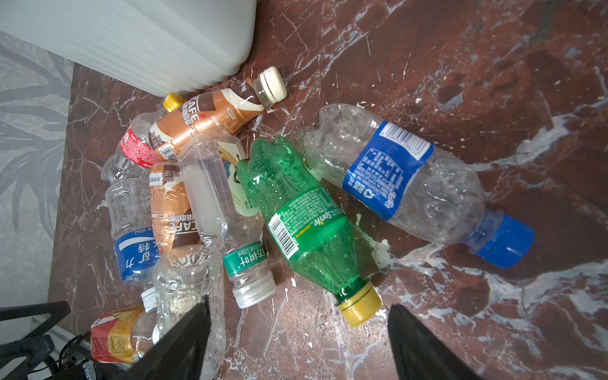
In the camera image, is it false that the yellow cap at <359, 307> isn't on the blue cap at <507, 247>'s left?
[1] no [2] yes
2

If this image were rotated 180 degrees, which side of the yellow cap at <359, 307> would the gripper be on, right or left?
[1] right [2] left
1

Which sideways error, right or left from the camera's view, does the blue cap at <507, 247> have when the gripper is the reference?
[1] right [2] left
1

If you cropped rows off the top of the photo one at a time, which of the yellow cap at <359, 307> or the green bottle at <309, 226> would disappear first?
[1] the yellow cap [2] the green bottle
2

